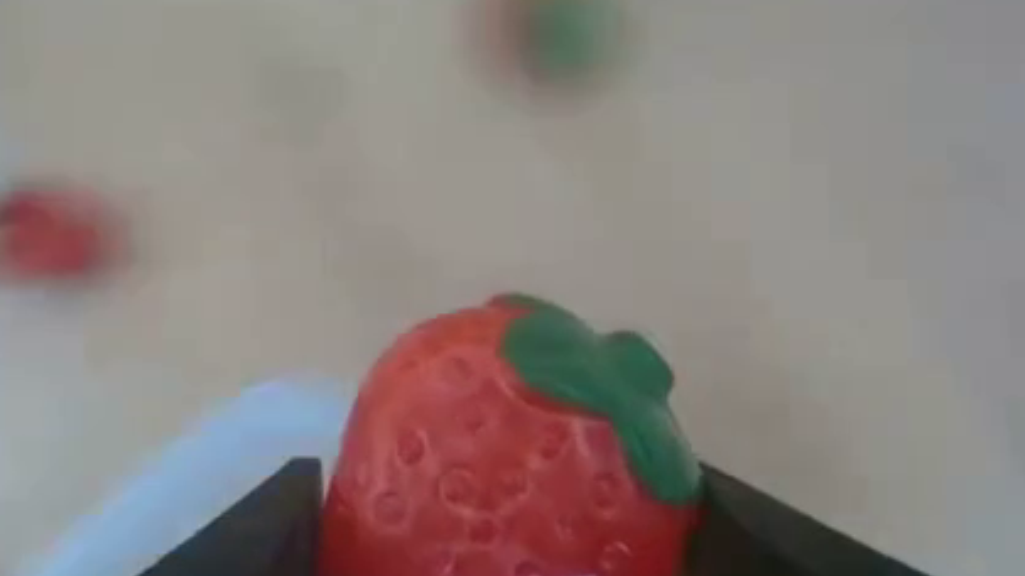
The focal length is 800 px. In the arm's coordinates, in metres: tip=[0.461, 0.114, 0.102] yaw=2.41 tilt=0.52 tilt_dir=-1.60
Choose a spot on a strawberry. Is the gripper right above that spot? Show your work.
Strawberry: at (499, 515)
Going straight down, the gripper lands at: (521, 503)
Error right in the picture ~ 0.005 m, after correcting for the viewing angle (in raw pixels, the point is left of the landing spot)
Error up in the picture ~ 0.002 m
Picture right, in the arm's axes = (cos(yaw), sin(yaw)) = (cos(2.41), sin(2.41)) = (-0.744, 0.668)
Picture up, in the arm's axes = (-sin(yaw), cos(yaw)) = (-0.668, -0.744)
Move = error right * picture right + error up * picture up = 0.005 * (-0.744, 0.668) + 0.002 * (-0.668, -0.744) = (-0.005, 0.002) m
Goal = tip + move = (0.461, 0.114) + (-0.005, 0.002) = (0.456, 0.116) m
Distance to move = sqrt((-0.005)**2 + 0.002**2) = 0.005 m
Lined up (within 0.02 m)? 0.005 < 0.02, so yes
